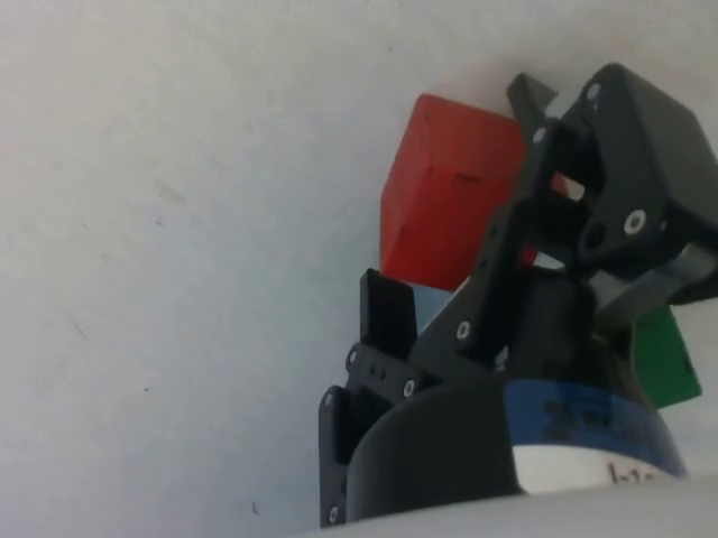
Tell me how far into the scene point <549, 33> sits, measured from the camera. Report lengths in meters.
The depth is 0.230 meters.

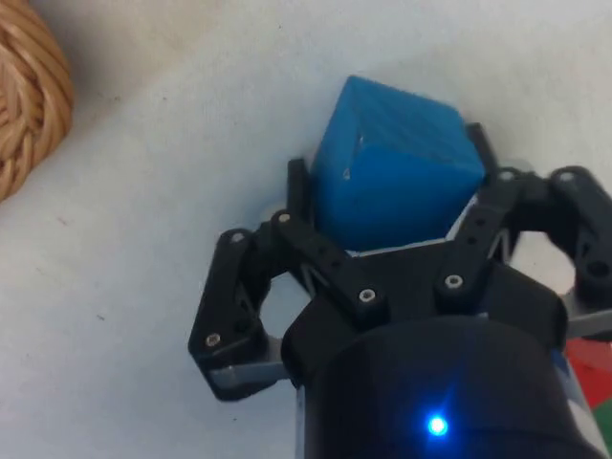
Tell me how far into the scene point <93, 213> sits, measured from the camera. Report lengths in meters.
The depth is 0.271 meters.

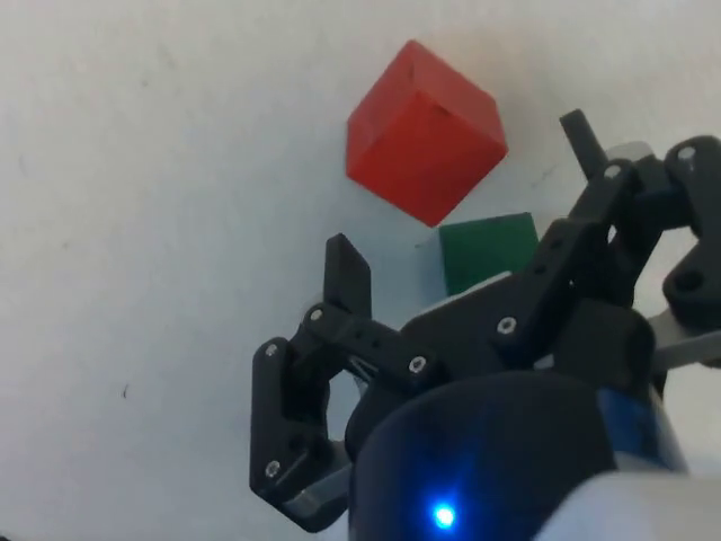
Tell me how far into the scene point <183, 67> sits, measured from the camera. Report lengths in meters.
The depth is 0.308 meters.

